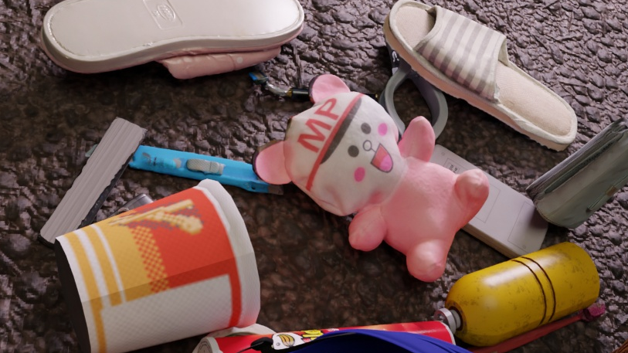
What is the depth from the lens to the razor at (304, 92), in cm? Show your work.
Edge pixels: (249, 72), (376, 98)
True span across the view ~ 14.1 cm
Span in the image = sqrt((376 - 249)**2 + (98 - 72)**2) = 130 px
Focal length ~ 710 px
Depth = focal length * true span / span in the image = 710 * 14.1 / 130 = 77.0 cm
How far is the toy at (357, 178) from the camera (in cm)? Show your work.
Edge pixels: (267, 145), (440, 275)
True span across the view ~ 21.1 cm
Span in the image = sqrt((440 - 267)**2 + (275 - 145)**2) = 216 px
Depth = focal length * true span / span in the image = 710 * 21.1 / 216 = 69.4 cm
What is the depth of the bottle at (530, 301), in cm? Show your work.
Edge pixels: (447, 323), (596, 266)
True span across the view ~ 15.3 cm
Span in the image = sqrt((596 - 447)**2 + (323 - 266)**2) = 160 px
Depth = focal length * true span / span in the image = 710 * 15.3 / 160 = 67.9 cm
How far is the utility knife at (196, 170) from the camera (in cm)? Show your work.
Edge pixels: (128, 161), (283, 191)
True span across the view ~ 15.1 cm
Span in the image = sqrt((283 - 128)**2 + (191 - 161)**2) = 158 px
Depth = focal length * true span / span in the image = 710 * 15.1 / 158 = 67.9 cm
